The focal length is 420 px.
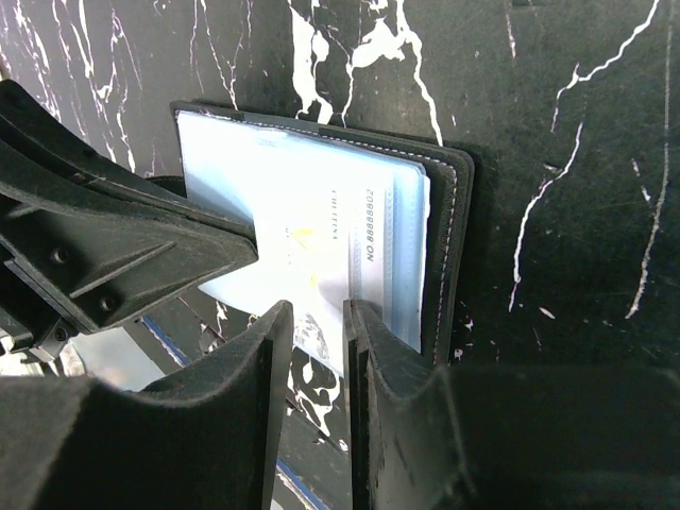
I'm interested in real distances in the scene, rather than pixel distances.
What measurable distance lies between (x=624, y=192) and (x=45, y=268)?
0.20 m

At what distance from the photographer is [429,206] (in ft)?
0.40

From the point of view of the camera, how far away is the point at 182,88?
0.660 ft

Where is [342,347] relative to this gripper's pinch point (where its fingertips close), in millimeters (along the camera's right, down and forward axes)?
(9, 19, 19)

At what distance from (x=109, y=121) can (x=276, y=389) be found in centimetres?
25.1

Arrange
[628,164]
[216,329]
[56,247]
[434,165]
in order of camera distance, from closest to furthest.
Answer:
[628,164]
[434,165]
[56,247]
[216,329]

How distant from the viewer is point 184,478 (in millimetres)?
52

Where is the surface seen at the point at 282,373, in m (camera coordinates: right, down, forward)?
(-0.017, 0.034, 0.122)

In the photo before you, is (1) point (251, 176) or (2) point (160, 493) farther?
(1) point (251, 176)

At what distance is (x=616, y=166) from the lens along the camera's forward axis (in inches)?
3.60

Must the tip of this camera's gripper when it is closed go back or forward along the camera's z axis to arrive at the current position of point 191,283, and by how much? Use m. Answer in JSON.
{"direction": "forward", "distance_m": 0.040}

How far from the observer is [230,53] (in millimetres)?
168

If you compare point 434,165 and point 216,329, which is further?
point 216,329

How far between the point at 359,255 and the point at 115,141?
227mm

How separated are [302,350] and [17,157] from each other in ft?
0.47

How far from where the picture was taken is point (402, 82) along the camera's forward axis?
12.0 centimetres

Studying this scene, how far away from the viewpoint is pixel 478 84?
0.11m

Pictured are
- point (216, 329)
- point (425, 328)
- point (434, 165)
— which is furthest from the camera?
point (216, 329)

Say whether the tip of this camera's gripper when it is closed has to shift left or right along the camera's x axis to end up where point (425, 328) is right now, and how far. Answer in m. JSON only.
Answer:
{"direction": "right", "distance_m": 0.037}

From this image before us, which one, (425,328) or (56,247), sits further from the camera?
(56,247)

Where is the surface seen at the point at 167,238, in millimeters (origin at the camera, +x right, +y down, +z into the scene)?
(-73, -9, 175)

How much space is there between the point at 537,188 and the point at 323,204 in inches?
2.71

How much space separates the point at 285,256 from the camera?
0.17 m

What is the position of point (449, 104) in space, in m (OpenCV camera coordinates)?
(0.030, -0.042, 0.113)

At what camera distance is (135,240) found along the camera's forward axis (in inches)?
6.83

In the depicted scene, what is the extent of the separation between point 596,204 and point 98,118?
0.31 meters

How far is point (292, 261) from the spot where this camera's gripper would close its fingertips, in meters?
0.03
